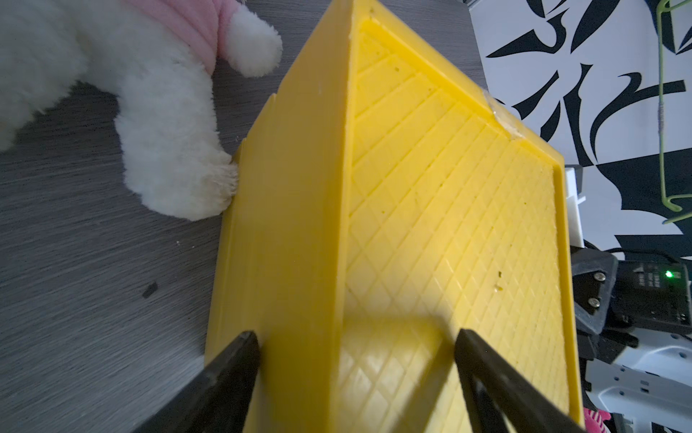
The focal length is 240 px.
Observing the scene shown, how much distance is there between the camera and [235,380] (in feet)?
0.269

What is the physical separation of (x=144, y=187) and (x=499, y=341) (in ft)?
0.756

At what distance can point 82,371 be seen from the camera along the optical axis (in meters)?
0.183

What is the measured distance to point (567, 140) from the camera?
598 mm

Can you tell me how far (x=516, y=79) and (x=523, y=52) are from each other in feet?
0.186

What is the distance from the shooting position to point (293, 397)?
0.076 m

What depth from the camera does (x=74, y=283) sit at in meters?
0.184

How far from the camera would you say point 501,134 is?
0.472ft

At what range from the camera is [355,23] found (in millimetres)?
85

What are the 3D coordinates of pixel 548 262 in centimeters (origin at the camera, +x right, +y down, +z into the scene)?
(12.8, 3.3, 15.8)

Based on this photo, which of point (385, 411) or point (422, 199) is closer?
point (385, 411)

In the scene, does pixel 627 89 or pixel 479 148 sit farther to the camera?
pixel 627 89

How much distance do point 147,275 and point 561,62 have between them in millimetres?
839

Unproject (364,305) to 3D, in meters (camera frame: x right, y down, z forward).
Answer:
(0.004, 0.029, 0.078)

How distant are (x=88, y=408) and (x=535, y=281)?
1.072 ft

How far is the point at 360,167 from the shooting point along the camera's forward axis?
8.5cm

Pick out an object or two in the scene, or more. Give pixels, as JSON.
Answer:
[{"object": "black arm module", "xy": [649, 291]}]

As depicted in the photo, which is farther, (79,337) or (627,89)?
(627,89)
